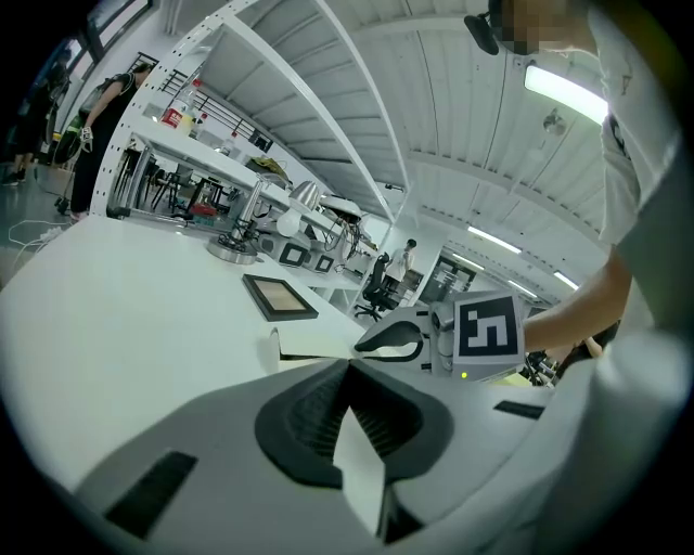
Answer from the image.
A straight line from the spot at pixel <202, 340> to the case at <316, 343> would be 141 mm long.
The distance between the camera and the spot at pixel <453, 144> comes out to 1628 mm.
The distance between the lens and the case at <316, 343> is 213 mm.
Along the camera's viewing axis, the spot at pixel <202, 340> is 142 mm out.
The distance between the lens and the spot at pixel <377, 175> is 1662 mm.
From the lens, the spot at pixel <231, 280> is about 299 mm away.
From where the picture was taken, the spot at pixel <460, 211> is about 3143 mm away.
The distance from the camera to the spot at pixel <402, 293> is 4518 mm.
